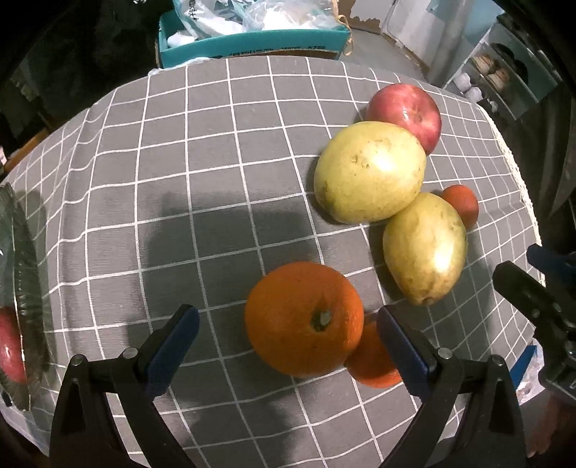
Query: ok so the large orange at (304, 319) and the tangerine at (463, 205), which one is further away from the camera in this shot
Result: That would be the tangerine.
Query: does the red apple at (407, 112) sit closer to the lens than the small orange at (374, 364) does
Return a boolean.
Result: False
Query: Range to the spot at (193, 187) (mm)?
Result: Estimated at 146 millimetres.
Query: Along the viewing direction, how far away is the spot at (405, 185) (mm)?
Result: Estimated at 112 millimetres.
